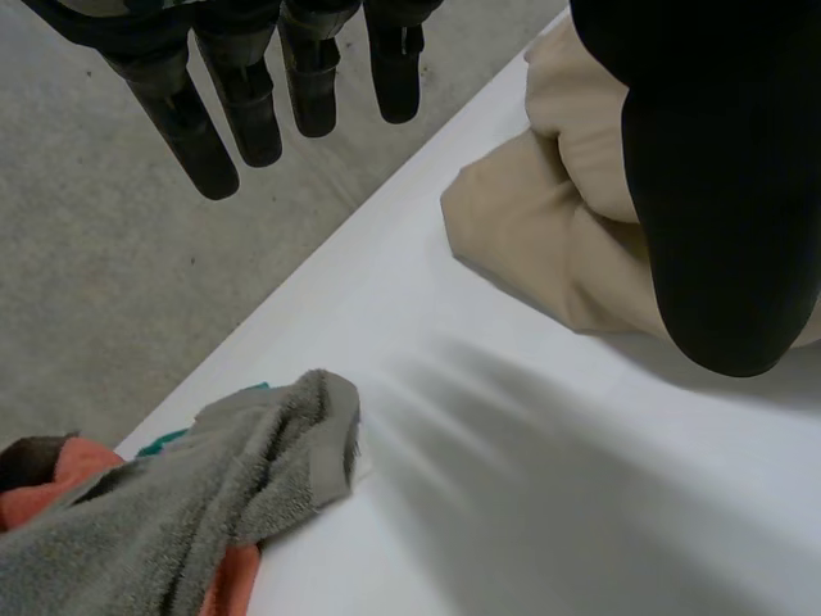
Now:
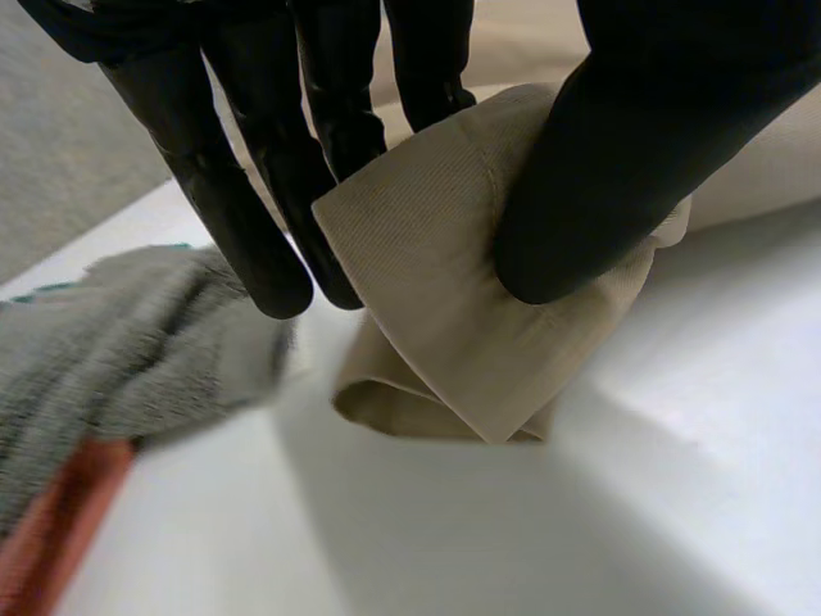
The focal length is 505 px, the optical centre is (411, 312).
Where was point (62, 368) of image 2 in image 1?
[207, 499]
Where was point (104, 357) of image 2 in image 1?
[232, 486]
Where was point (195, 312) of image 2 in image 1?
[286, 441]
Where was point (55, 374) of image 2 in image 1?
[204, 503]
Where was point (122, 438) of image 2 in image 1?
[252, 542]
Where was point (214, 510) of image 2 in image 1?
[323, 581]
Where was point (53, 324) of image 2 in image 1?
[193, 468]
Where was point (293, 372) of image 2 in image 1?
[360, 473]
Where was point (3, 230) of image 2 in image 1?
[121, 394]
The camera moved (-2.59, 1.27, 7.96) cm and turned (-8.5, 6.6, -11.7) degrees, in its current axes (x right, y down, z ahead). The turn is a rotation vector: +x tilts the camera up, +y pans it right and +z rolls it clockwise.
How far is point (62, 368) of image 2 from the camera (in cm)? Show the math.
Same point in image 1: (207, 499)
Lens distortion: small
Corrected for the turn = (207, 499) rotated by (8.5, -6.6, 11.7) degrees = (118, 375)
Parallax in x = 118 − 62 = 56 px
Pixels from centre = 118 − 411 = -293 px
Depth = (focal length × move right − pixels from centre × move ahead) / parallax = (505 × (-2.59) − (-293) × 7.96) / 56 = (-1307.95 − (-2332.28)) / 56 = 1024.33 / 56 = 18.3 cm
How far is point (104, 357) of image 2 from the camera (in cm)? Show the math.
Same point in image 1: (232, 486)
Lens distortion: small
Corrected for the turn = (232, 486) rotated by (8.5, -6.6, 11.7) degrees = (146, 367)
Parallax in x = 146 − 104 = 42 px
Pixels from centre = 146 − 411 = -265 px
Depth = (focal length × move right − pixels from centre × move ahead) / parallax = (505 × (-2.59) − (-265) × 7.96) / 42 = (-1307.95 − (-2109.4)) / 42 = 801.45 / 42 = 19.1 cm
